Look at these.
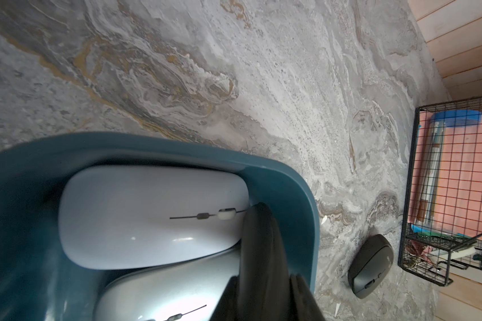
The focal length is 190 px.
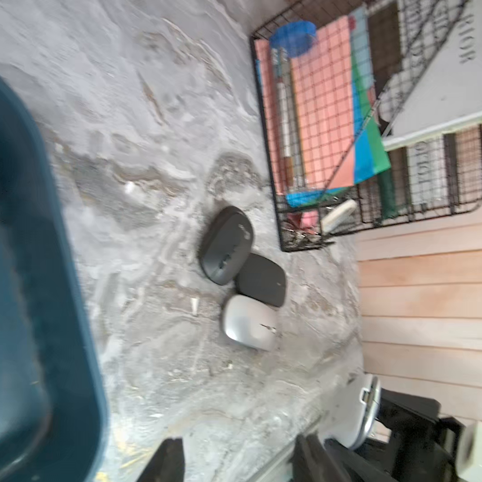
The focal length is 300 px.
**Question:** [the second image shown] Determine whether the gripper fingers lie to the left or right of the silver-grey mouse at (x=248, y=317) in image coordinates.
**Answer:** left

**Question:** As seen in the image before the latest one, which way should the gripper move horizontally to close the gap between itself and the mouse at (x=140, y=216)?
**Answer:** left

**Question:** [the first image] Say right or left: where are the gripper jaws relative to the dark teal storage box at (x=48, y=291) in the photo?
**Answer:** right

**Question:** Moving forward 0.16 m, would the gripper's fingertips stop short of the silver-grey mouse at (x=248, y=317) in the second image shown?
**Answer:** Yep

